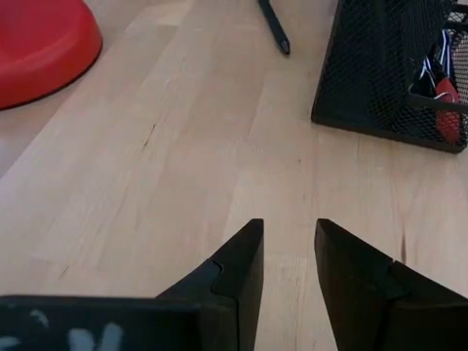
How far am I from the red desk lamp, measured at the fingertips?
237 mm from the fingertips.

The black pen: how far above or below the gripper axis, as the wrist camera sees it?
Jog 81 mm up.

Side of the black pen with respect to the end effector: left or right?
Looks like right.

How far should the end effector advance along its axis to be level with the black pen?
Looks like 220 mm.

